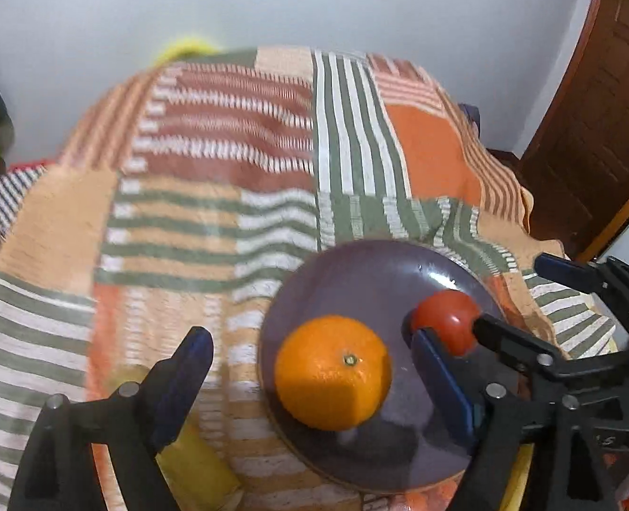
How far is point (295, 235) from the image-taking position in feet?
0.80

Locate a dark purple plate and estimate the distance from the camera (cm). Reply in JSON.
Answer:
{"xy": [360, 273], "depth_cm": 22.4}

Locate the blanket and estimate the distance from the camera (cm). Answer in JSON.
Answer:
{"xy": [219, 185], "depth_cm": 24.9}

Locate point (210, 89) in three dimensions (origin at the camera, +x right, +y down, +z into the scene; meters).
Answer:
(-0.118, -0.189, 0.276)

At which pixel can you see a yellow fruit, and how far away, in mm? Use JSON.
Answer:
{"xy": [198, 462], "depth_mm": 121}

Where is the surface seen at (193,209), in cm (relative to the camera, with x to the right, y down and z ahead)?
(-10.4, -4.0, 23.4)

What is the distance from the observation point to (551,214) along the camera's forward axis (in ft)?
4.96

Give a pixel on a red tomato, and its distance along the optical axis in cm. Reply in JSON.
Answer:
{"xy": [448, 321], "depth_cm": 17.3}

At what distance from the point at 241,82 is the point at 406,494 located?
16.67 inches

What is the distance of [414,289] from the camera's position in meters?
0.22

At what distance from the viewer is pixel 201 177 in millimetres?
245

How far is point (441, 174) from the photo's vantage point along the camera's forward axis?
31.9 centimetres

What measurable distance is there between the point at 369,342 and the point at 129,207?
0.725 ft

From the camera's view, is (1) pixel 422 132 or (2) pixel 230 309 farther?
(1) pixel 422 132

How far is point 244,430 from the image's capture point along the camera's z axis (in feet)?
0.49

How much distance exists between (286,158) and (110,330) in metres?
0.24

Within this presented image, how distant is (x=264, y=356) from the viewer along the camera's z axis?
6.87 inches

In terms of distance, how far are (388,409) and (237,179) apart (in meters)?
0.23

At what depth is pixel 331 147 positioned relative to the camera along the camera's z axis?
0.31m

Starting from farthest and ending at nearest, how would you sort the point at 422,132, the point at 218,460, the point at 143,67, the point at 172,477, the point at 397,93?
the point at 143,67, the point at 397,93, the point at 422,132, the point at 218,460, the point at 172,477

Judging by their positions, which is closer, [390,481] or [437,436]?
[390,481]

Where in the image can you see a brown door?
(597, 112)
